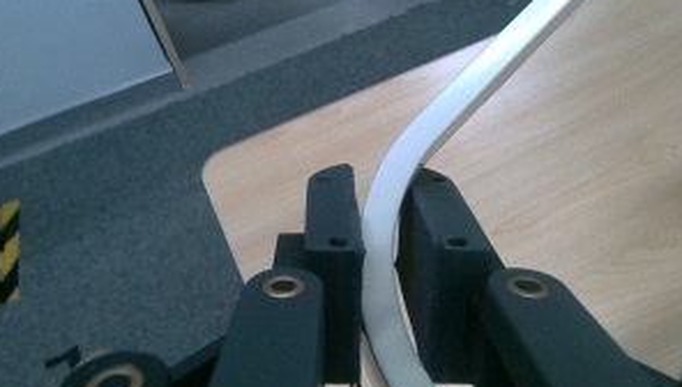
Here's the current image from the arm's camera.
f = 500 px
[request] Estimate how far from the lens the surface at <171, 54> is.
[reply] approx. 141 cm
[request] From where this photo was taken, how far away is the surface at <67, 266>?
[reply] approx. 111 cm
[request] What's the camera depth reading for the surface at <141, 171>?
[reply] approx. 127 cm
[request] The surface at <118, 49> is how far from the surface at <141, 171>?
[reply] approx. 35 cm
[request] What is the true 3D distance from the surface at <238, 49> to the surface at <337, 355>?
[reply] approx. 161 cm
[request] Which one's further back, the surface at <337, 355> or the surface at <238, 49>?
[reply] the surface at <238, 49>
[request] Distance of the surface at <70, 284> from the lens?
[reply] approx. 107 cm
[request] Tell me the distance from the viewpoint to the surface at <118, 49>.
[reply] approx. 132 cm
